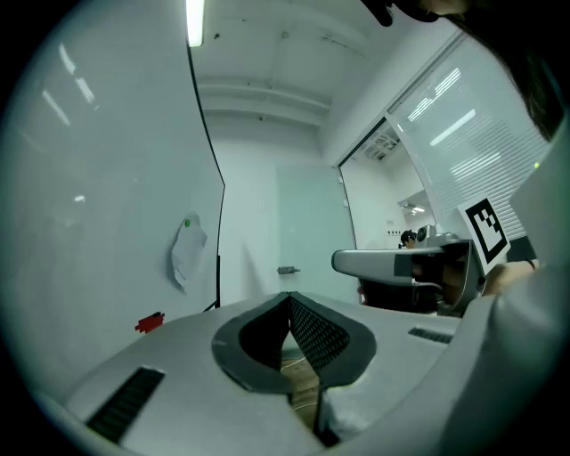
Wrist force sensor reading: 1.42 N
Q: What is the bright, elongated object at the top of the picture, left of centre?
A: It is a ceiling light.
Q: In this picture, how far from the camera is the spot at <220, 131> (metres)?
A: 1.7 m
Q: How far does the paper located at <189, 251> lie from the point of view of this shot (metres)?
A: 0.5 m
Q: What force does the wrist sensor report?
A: 1.42 N
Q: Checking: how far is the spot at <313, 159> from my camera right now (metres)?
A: 2.0 m
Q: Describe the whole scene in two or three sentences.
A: A wide fisheye view shows a bright, mostly white indoor room, with the gripper's grey body and dark textured fingers in the foreground. A large pale board fills the left side, and a frosted panel with a handle stands at the back. On the right are a grey device, a black-and-white square marker and a glass partition.
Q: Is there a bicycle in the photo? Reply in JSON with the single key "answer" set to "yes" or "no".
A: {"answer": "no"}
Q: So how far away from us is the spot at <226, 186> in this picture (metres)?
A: 1.5 m
